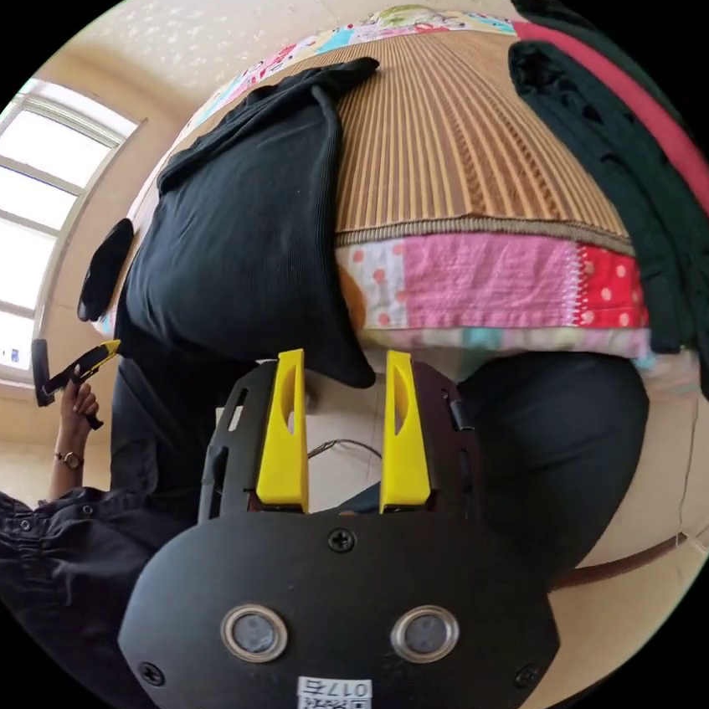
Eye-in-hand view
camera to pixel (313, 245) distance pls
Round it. I'd say 0.17m.
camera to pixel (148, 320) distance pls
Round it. I'd say 0.30m.
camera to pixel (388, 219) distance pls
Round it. I'd say 0.15m.
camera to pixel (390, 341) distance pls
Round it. I'd say 0.19m.
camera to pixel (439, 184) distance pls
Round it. I'd say 0.14m.
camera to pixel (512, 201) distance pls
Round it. I'd say 0.12m.
